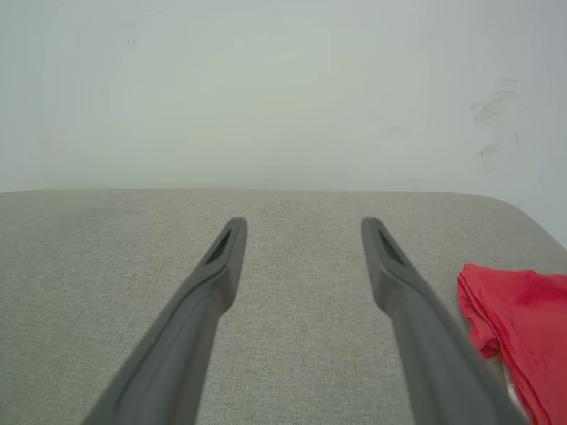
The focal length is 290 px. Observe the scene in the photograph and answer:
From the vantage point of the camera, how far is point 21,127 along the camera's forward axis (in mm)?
735

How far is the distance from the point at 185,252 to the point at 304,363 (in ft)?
0.68

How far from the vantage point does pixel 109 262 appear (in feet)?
1.21

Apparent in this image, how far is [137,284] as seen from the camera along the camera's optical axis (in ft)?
1.09

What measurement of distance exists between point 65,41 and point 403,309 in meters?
0.82

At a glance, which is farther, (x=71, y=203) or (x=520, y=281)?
(x=71, y=203)

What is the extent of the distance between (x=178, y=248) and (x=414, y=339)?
14.15 inches

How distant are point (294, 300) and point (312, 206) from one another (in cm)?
19.3

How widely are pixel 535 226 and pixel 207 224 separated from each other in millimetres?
498

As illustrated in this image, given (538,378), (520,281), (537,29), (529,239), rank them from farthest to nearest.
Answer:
1. (537,29)
2. (529,239)
3. (520,281)
4. (538,378)

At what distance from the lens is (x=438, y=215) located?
424mm

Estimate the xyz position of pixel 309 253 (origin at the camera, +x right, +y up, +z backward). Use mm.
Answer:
(33, -50, -357)

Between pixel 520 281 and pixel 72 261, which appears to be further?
pixel 72 261

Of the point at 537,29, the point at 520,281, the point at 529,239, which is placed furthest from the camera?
the point at 537,29

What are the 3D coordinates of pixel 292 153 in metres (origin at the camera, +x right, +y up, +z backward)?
(0.020, 0.139, -0.667)

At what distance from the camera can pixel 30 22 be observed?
0.60 metres

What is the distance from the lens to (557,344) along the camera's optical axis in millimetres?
212

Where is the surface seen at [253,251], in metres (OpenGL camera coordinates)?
(-0.037, -0.049, -0.366)

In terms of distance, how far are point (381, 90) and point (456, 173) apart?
263 mm

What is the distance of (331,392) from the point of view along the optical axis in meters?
0.23

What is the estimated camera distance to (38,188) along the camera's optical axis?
0.83 metres

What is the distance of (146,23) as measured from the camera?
1.870 feet

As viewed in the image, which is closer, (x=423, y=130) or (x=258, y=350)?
(x=258, y=350)
